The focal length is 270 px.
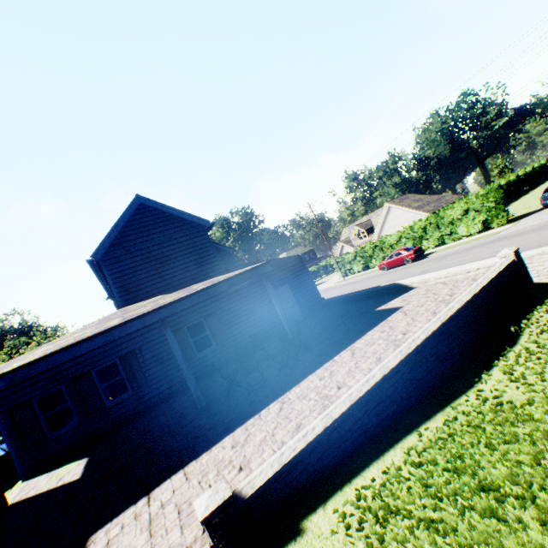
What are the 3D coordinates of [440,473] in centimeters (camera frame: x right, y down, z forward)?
(204, 244, 335)

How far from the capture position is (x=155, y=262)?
13.4 m

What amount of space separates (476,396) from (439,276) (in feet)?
21.1

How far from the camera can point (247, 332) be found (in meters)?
14.6

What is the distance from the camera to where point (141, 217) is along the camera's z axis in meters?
13.6

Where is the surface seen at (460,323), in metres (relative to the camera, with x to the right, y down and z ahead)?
(4.36, 1.15, 6.42)

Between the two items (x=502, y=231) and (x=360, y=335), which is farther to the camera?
(x=502, y=231)

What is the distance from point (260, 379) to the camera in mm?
8844

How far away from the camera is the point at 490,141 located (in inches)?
3083

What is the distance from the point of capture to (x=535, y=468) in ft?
9.77

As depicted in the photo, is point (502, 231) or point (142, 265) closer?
point (142, 265)

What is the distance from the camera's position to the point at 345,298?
49.2 feet

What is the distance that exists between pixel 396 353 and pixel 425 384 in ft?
2.78

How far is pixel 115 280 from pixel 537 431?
45.8ft

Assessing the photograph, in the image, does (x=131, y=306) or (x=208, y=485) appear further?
(x=131, y=306)

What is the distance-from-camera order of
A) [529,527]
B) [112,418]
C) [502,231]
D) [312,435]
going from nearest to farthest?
[529,527]
[312,435]
[112,418]
[502,231]

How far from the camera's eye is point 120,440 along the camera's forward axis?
30.7 feet

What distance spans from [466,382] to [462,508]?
3182 mm

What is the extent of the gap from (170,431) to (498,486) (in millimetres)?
7790

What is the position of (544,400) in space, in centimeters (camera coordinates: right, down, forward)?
(402, 188, 407)

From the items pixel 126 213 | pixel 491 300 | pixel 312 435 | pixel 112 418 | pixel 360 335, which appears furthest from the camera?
pixel 126 213

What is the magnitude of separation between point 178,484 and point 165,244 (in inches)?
426

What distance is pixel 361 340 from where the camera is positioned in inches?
320
